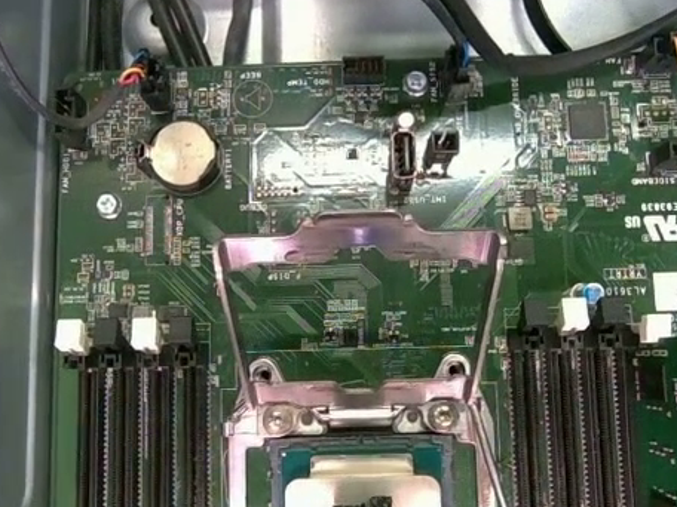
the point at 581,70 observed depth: 18.6cm
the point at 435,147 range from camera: 17.4cm
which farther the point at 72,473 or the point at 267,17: the point at 267,17
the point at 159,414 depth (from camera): 16.6cm
